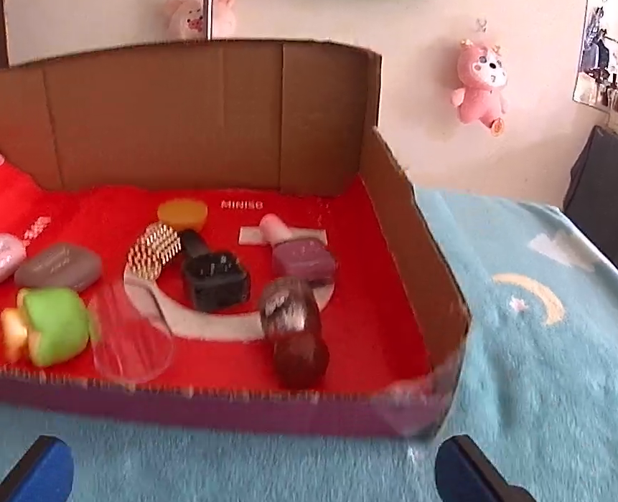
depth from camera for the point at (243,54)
331mm
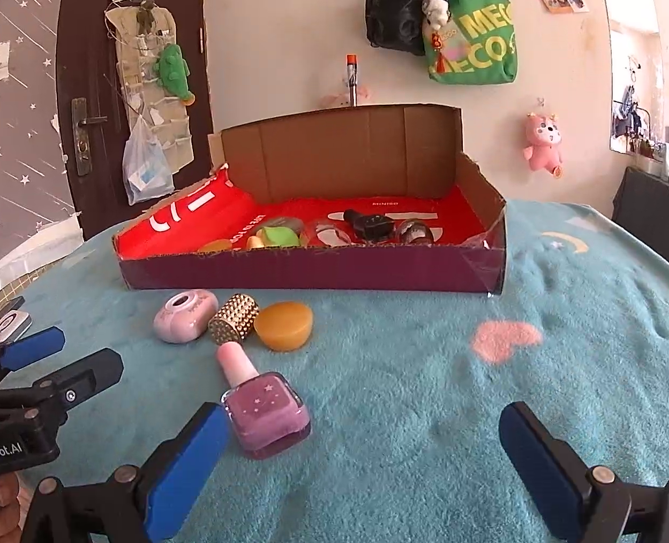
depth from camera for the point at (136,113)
915mm
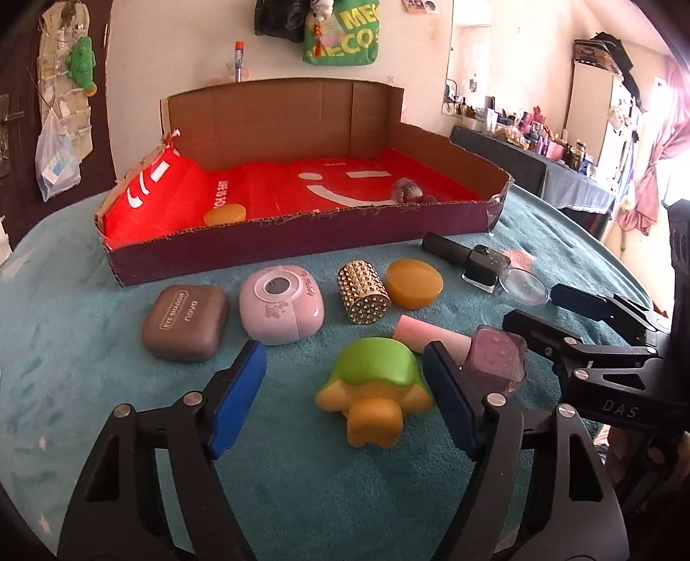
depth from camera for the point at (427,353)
105mm
